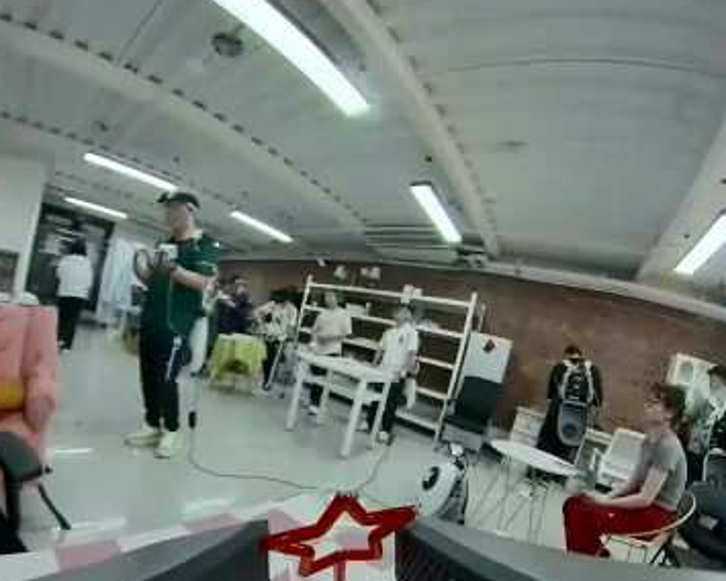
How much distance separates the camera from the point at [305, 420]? about 3.24 m
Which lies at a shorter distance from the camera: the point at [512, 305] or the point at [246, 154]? the point at [246, 154]
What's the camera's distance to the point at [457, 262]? about 4.83 m
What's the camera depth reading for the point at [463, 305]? about 4.26 m
